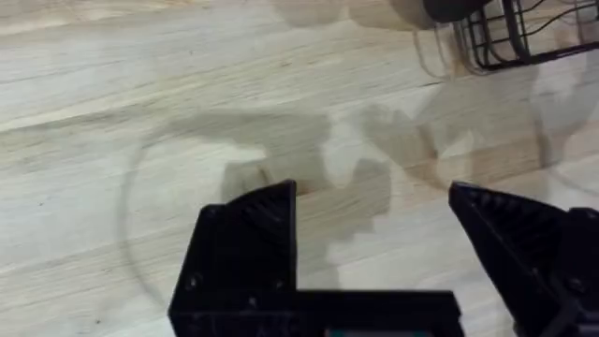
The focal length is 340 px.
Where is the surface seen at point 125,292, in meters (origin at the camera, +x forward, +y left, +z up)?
(0.362, 0.182, -0.128)

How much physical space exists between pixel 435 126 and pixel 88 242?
16.18 inches

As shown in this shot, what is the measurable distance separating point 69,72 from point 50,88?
0.083 feet

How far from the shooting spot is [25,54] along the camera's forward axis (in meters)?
0.345

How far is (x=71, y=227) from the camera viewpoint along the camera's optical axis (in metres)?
0.353

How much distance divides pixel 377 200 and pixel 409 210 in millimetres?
42

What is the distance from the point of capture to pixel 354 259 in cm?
40.1

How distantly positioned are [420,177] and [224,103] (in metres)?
0.246

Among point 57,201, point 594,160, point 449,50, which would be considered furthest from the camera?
point 594,160

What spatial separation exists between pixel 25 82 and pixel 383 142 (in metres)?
0.386

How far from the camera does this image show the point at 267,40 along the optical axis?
0.382 metres

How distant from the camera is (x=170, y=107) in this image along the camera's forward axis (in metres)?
0.367

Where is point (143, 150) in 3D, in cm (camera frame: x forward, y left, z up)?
(36.3, 16.3, 2.3)

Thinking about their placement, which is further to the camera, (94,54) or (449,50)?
(449,50)

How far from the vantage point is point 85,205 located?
13.97 inches

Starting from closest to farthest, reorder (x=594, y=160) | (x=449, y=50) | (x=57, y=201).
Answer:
(x=57, y=201)
(x=449, y=50)
(x=594, y=160)

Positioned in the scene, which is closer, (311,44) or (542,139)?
(311,44)

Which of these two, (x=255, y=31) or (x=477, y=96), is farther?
(x=477, y=96)

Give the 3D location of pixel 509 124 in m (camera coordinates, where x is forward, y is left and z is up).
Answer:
(0.428, -0.268, 0.059)

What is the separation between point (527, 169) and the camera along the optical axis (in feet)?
1.422

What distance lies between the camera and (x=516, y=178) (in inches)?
16.98

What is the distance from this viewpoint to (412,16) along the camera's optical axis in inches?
16.03

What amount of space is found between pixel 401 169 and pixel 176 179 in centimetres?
25.9
